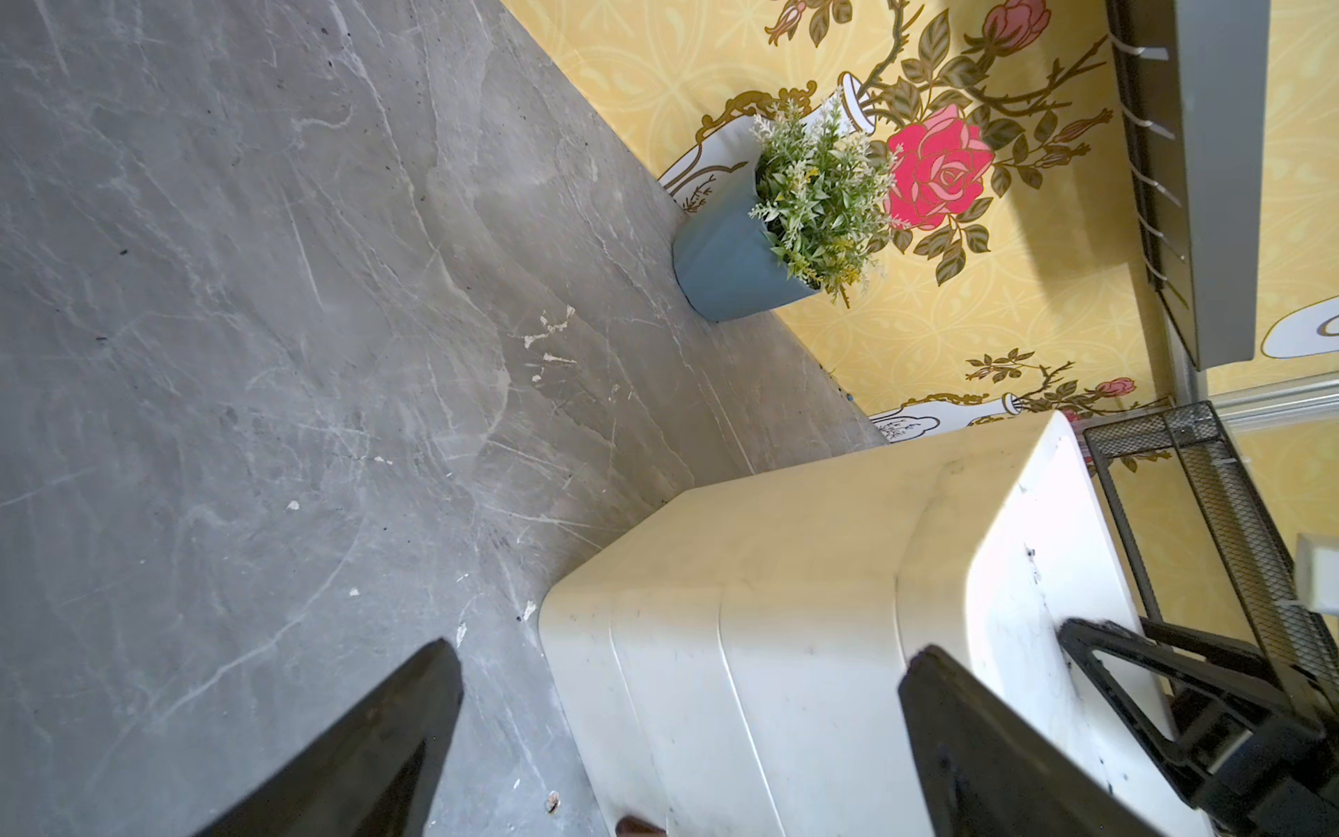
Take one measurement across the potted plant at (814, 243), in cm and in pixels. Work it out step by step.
Actual size ≈ 14.4 cm
Edges: (731, 185), (864, 278)
Size in the image = √((864 - 731)² + (278 - 185)²) = 162 px
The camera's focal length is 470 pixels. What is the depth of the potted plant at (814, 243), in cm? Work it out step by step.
Depth = focal length · actual size / size in the image = 470 · 14.4 / 162 = 41.8 cm
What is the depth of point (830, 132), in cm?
39.0
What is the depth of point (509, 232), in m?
0.36
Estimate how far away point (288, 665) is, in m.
0.21
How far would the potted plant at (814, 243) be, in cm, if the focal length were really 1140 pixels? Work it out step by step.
Depth = focal length · actual size / size in the image = 1140 · 14.4 / 162 = 101.3 cm
